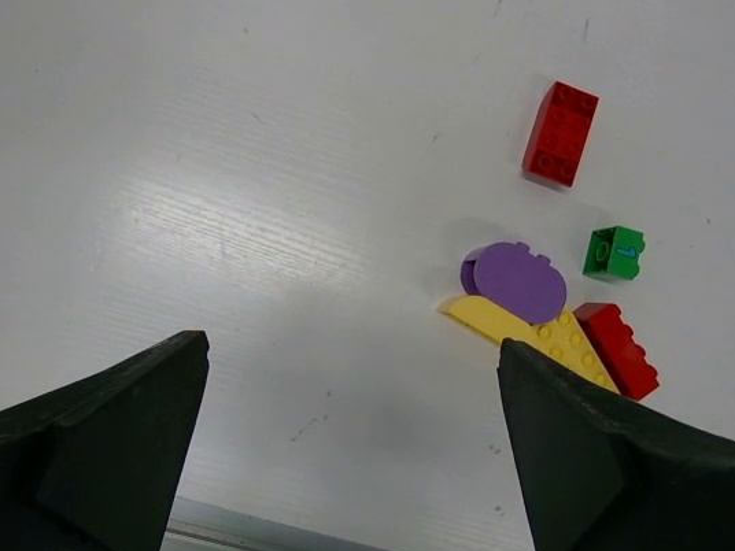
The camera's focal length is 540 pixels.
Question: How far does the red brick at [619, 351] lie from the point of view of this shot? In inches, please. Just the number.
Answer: 13.3

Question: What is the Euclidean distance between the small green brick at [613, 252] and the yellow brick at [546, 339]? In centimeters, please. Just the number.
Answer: 6.9

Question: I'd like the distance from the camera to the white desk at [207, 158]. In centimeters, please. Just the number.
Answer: 34.4

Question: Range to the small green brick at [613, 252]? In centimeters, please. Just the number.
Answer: 34.0

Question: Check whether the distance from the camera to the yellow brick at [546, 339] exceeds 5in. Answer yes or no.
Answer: Yes

